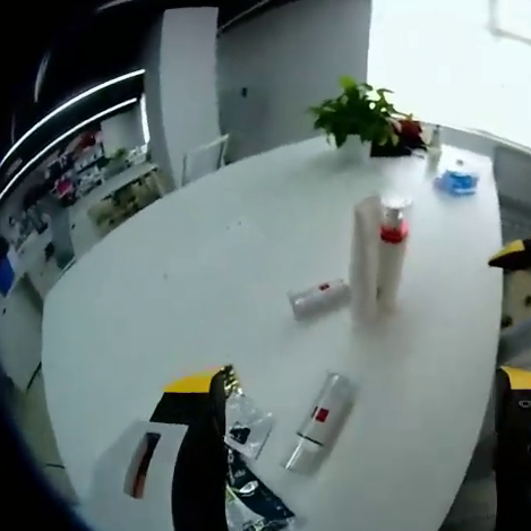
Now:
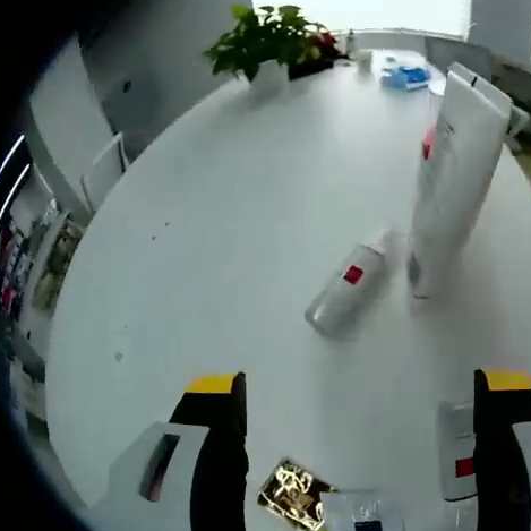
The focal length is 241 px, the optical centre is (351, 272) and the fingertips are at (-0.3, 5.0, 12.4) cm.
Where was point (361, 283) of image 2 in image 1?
[327, 294]
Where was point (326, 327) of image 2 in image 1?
[298, 310]
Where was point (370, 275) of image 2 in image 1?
[337, 294]
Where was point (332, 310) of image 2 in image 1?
[306, 303]
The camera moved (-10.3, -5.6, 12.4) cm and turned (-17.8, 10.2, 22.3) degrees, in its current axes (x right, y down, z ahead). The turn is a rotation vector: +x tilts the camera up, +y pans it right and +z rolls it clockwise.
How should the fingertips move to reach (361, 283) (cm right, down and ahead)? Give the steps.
Match in image 1: (327, 294)
Lens distortion: small
Corrected for the turn = (327, 294) rotated by (17.8, -10.2, -22.3) degrees = (278, 236)
Parallax in x = 278 − 361 = -83 px
Pixels from centre = 278 − 351 = -73 px
Depth = (focal length × move right − pixels from centre × move ahead) ÷ parallax = (241 × (-10.3) − (-73) × 12.4) ÷ (-83) = (-2482.3 − (-905.2)) ÷ (-83) = -1577.1 ÷ (-83) = 19.0 cm
Right of the camera = (x − centre x) × depth ÷ focal length = (361 − 351) × 19.0 ÷ 241 = 0.8 cm
Down from the camera = (y − centre y) × depth ÷ focal length = (283 − 272) × 19.0 ÷ 241 = 0.9 cm
From the fingertips = (right, down, depth) − fingertips = (0.8, 0.9, 19.0) − (-0.3, 5.0, 12.4) = (1.1, -4.1, 6.6) cm
Would closing now pinch that exact spot? no
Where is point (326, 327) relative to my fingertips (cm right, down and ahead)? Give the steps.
Match in image 1: (298, 310)
Lens distortion: small
Corrected for the turn = (298, 310) rotated by (17.8, -10.2, -22.3) degrees = (257, 263)
Parallax in x = 257 − 326 = -69 px
Pixels from centre = 257 − 351 = -94 px
Depth = (focal length × move right − pixels from centre × move ahead) ÷ parallax = (241 × (-10.3) − (-94) × 12.4) ÷ (-69) = (-2482.3 − (-1165.6)) ÷ (-69) = -1316.7 ÷ (-69) = 19.1 cm
Right of the camera ≈ -2.0 cm
Down from the camera ≈ 4.5 cm
From the fingertips = (right, down, depth) − fingertips = (-2.0, 4.5, 19.1) − (-0.3, 5.0, 12.4) = (-1.7, -0.5, 6.7) cm
Would closing now pinch that exact spot? no
